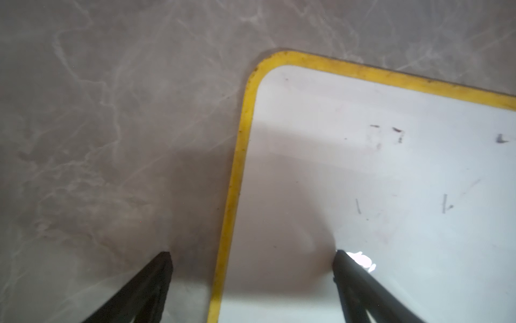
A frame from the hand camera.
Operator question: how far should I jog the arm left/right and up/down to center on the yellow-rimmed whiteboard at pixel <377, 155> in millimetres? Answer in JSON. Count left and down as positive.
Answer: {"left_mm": -65, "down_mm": -47}
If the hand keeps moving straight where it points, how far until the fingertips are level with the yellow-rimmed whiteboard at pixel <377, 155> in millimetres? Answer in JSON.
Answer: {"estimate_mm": 22}
